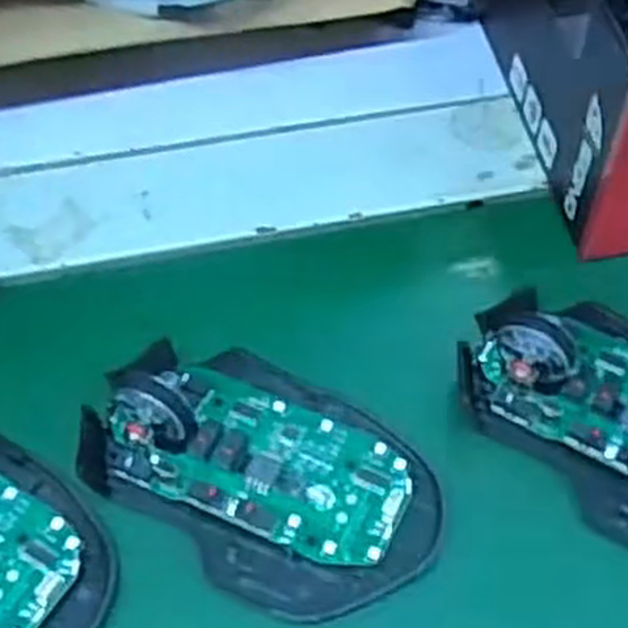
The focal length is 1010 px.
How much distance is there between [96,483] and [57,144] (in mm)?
156

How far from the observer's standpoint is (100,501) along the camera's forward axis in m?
0.321

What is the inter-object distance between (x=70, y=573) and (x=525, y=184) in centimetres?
22.4

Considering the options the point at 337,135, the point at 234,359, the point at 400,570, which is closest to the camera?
the point at 400,570

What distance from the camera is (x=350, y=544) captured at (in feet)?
1.012

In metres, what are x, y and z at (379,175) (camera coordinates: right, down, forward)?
(0.026, -0.055, 0.402)

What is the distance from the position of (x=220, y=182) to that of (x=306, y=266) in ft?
0.291

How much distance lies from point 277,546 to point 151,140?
18.7 centimetres

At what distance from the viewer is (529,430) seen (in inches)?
13.04

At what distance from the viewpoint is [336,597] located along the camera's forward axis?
0.305 m

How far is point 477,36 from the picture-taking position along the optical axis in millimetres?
447

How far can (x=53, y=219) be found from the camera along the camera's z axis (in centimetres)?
39.1

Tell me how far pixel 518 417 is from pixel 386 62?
0.598 ft

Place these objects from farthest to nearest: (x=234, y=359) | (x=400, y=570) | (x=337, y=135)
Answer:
1. (x=337, y=135)
2. (x=234, y=359)
3. (x=400, y=570)

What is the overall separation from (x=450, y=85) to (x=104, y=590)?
0.820 feet

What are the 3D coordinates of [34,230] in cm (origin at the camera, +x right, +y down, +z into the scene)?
(-10.6, -3.2, 38.7)

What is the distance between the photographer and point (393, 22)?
0.445m

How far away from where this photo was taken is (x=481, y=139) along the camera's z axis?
41.2 cm

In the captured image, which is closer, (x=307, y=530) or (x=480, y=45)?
(x=307, y=530)

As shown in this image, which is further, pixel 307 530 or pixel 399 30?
pixel 399 30

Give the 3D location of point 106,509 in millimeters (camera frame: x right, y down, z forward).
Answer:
(-65, 62, 320)

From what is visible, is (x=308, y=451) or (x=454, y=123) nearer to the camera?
(x=308, y=451)

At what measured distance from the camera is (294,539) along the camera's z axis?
1.014 feet
